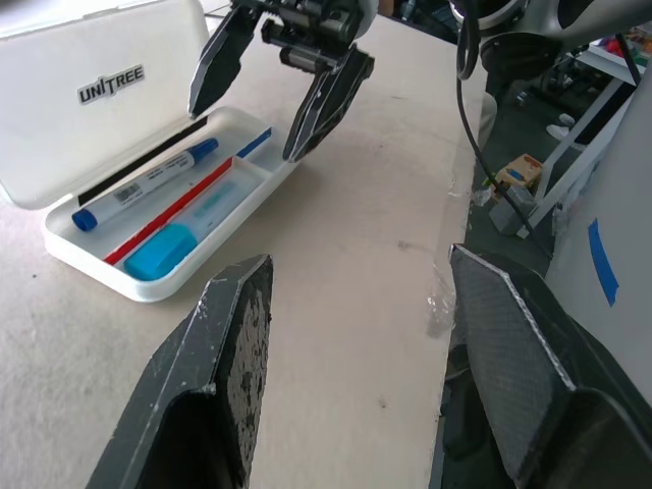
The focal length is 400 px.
From the viewpoint of this photo, the light-blue cap at pixel 162,252 is 239 mm away.
The picture puts pixel 501,332 at a depth of 75 mm.
Of pixel 172,342 and pixel 204,154, the camera is closer to pixel 172,342.
